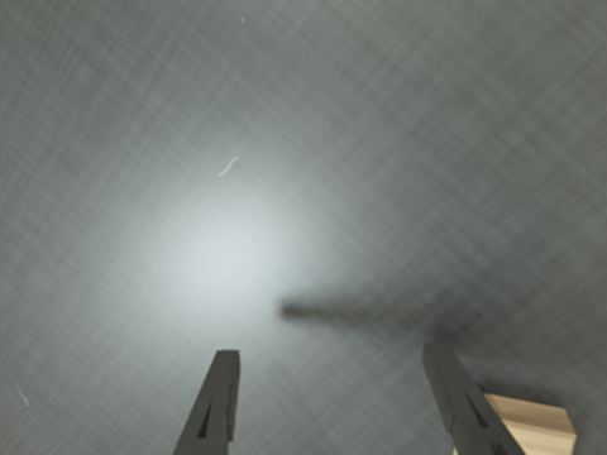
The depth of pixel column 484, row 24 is 10.3 centimetres.
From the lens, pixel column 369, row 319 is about 12.5 centimetres away.
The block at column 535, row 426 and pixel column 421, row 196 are 6.0 centimetres apart.
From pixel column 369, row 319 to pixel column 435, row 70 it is 6.4 centimetres.
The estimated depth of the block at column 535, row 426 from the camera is 10.9 centimetres.
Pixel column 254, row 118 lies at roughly 12.1 centimetres from the camera.
